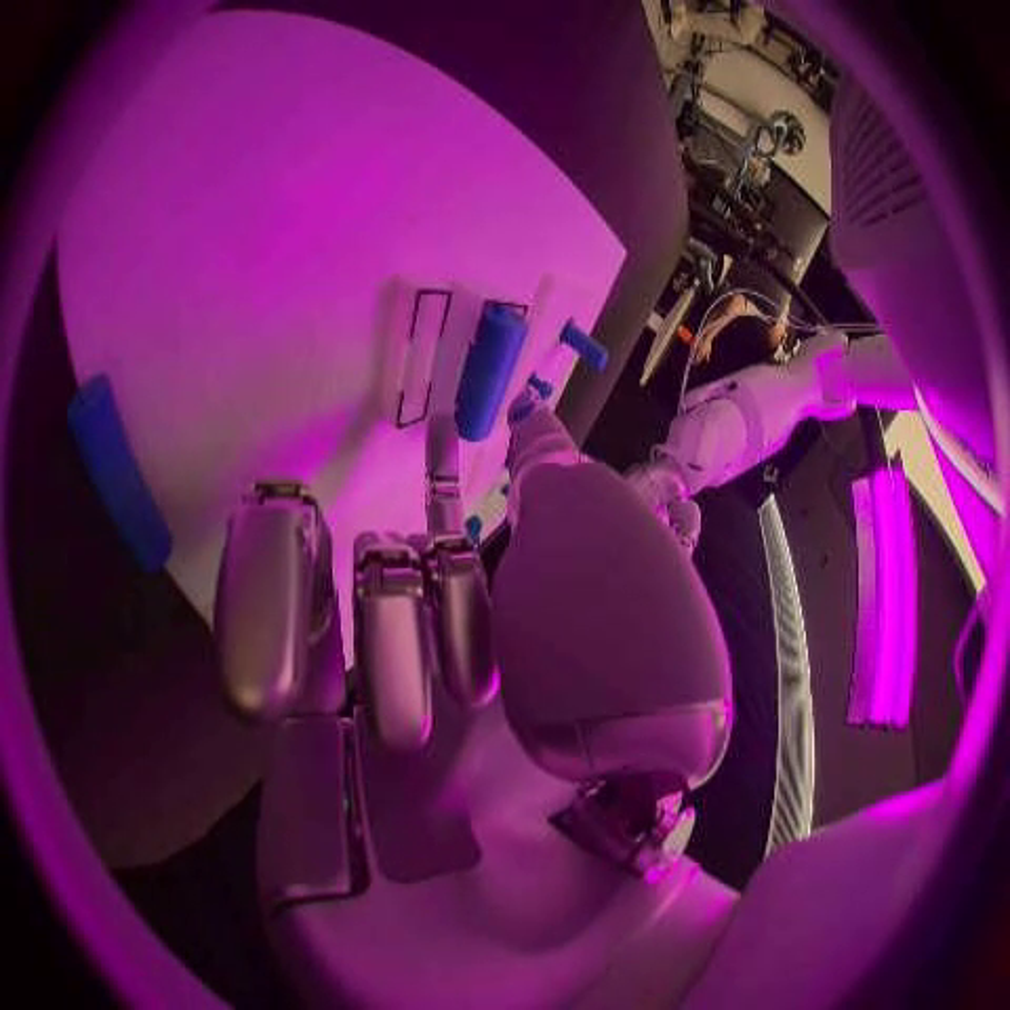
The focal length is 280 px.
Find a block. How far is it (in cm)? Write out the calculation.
Position in the image: (487, 369)
Endpoints: (466, 363), (510, 378)
Size in pixels = √((510 − 466)² + (378 − 363)²) = 46 px
True size ≈ 2.4 cm
Depth = focal length × true size ÷ size in pixels = 280 × 2.4 ÷ 46 = 14.6 cm
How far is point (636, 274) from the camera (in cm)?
32.3
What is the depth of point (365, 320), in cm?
9.7
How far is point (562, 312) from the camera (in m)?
0.215
